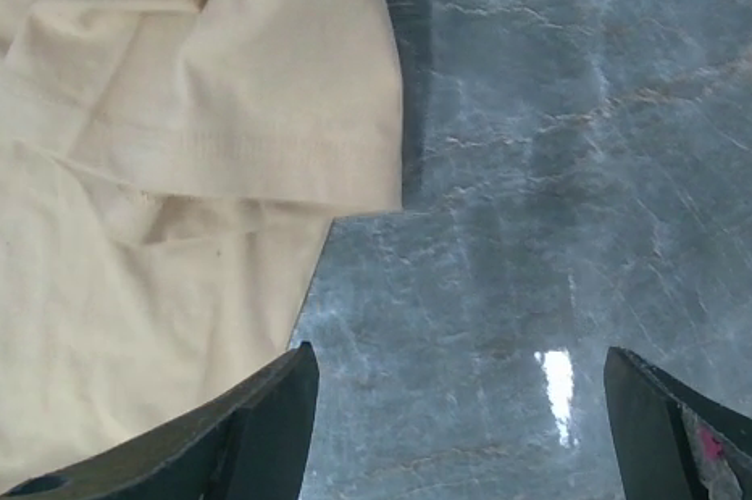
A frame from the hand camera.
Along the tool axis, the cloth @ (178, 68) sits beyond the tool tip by 12 cm.
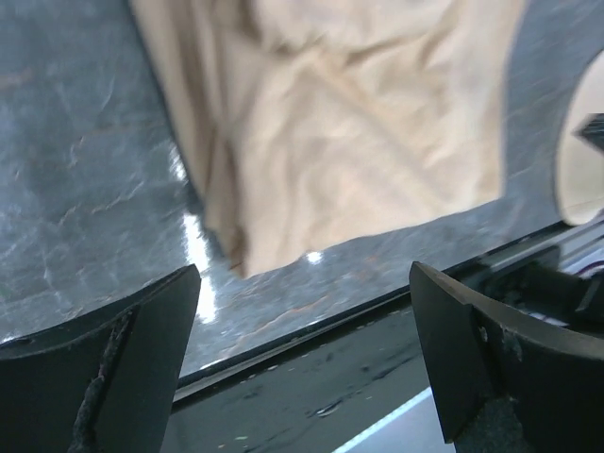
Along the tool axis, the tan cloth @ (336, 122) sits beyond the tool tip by 10 cm.
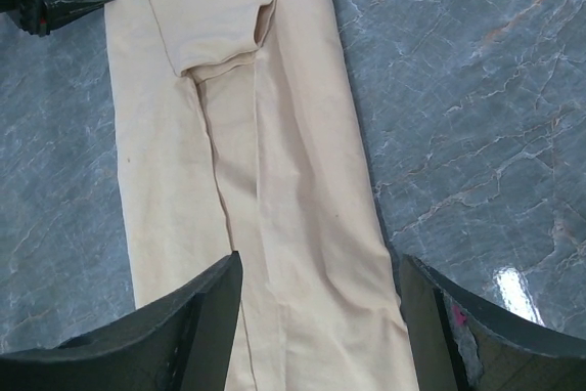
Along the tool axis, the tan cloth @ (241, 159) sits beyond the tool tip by 20 cm.
